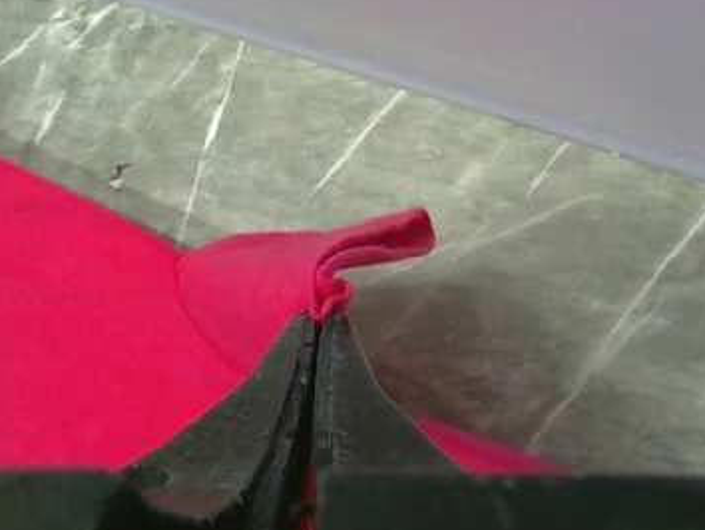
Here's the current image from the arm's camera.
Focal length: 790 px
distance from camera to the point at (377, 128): 0.372 m.
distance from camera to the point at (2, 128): 0.430 m.
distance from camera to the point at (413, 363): 0.344 m.
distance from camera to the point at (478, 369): 0.336 m.
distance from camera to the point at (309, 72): 0.388 m.
